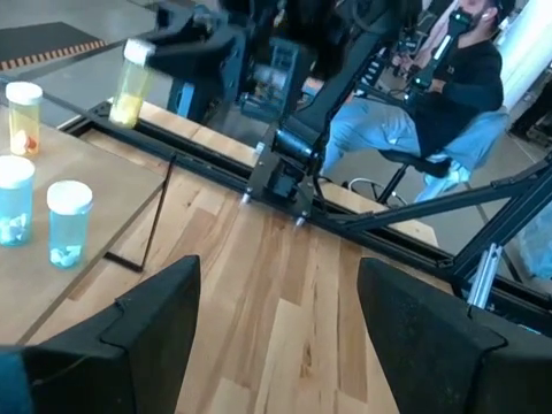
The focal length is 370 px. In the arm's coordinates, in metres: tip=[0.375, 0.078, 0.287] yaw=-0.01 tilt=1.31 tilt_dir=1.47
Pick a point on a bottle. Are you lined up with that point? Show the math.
Bottle: pixel (129, 93)
Where the gripper would land if it went straight down: below the image
Offset right in the image ~ -0.098 m
Offset up in the image ~ 0.217 m
Image right, in the arm's axes = (cos(yaw), sin(yaw)) = (cos(-0.01), sin(-0.01)) = (1.000, -0.010)
Image up, in the arm's axes = (-sin(yaw), cos(yaw)) = (0.010, 1.000)
Move = offset right * image right + offset up * image up = -0.098 * (1.000, -0.010) + 0.217 * (0.010, 1.000) = (-0.096, 0.218) m
New position = tip + move = (0.375, 0.078) + (-0.096, 0.218) = (0.279, 0.296) m
Length of the move = sqrt((-0.096)**2 + 0.218**2) = 0.238 m
Lined up (within 0.02 m)? 0.238 >= 0.02, so no
